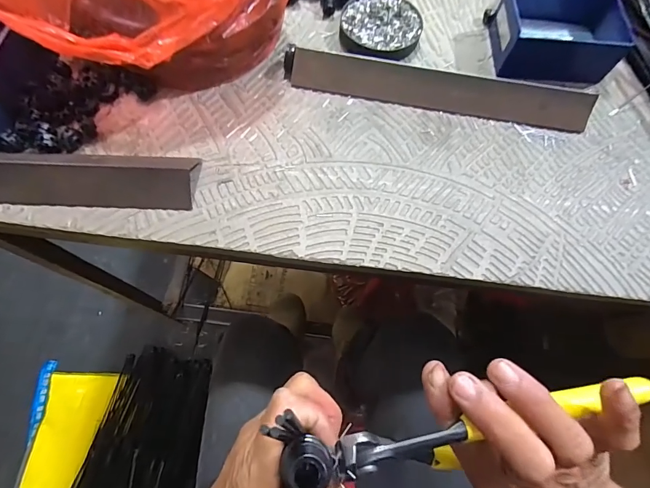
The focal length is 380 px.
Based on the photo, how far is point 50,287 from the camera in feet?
3.541

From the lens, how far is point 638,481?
0.505 m

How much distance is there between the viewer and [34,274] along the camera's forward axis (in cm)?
108.4

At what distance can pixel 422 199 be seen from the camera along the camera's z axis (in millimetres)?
331

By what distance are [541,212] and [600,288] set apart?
0.076m

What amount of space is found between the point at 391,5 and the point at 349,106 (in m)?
0.138

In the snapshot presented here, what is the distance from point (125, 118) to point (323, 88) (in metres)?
0.192

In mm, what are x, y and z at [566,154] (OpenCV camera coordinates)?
(229, -85, 360)

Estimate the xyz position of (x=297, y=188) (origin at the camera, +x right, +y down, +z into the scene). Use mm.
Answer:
(-24, -49, 328)

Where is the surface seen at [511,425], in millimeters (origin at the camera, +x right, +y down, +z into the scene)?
(81, 79, 167)

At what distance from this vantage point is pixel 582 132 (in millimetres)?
369

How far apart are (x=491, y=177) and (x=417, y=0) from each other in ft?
0.793

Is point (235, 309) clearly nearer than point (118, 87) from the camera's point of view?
No

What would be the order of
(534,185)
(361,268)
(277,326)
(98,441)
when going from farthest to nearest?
1. (98,441)
2. (277,326)
3. (534,185)
4. (361,268)

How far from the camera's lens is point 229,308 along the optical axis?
987 mm

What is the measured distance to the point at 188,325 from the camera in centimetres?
106.3

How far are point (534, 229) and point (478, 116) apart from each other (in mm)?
126

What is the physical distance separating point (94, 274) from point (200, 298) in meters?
0.477

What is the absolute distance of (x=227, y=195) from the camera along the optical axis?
12.66 inches

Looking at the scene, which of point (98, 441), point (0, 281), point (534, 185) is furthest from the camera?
point (0, 281)

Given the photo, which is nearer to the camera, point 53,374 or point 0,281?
point 53,374

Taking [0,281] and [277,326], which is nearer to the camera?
[277,326]

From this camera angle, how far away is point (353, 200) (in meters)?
0.326
